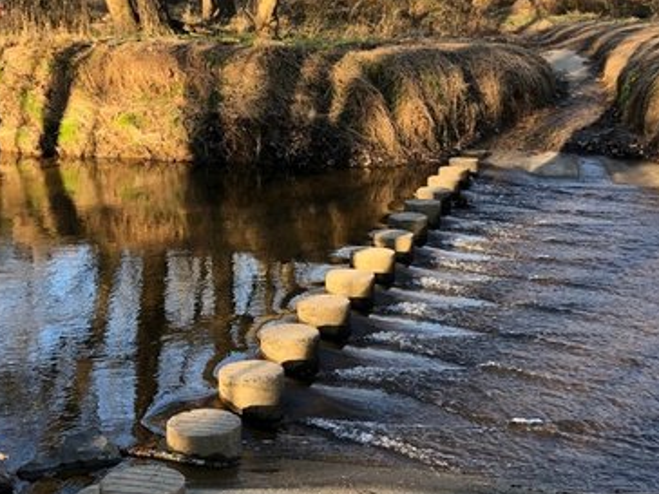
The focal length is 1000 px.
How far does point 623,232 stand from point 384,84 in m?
4.89

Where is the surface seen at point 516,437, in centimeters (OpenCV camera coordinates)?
(100, 102, 541)

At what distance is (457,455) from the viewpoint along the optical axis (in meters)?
5.18

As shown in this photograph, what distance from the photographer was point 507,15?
1043 inches

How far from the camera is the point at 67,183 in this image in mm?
13198

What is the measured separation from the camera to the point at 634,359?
6.57 meters

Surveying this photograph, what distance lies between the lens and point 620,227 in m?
10.4

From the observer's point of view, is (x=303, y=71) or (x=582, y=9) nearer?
(x=303, y=71)

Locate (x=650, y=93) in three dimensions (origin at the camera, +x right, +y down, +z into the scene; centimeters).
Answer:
(451, -217, 1407)

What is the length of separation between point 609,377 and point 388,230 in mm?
3105

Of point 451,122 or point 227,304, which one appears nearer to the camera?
point 227,304

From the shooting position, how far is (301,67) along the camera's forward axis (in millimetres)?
13929

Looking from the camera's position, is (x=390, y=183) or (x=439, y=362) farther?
(x=390, y=183)

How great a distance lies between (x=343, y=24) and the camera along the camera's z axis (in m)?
19.2

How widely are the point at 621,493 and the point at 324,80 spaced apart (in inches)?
388

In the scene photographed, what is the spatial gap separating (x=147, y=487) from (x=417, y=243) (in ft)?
18.2

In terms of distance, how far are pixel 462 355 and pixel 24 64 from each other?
10810 mm

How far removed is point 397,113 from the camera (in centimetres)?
1395

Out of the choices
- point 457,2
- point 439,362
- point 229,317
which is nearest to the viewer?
point 439,362

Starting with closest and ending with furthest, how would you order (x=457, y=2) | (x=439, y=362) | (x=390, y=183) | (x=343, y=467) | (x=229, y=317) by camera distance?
(x=343, y=467), (x=439, y=362), (x=229, y=317), (x=390, y=183), (x=457, y=2)

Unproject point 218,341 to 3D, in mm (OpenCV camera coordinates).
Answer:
(-789, 664, 7117)

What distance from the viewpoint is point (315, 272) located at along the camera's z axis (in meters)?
8.23

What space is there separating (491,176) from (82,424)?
8.33 meters
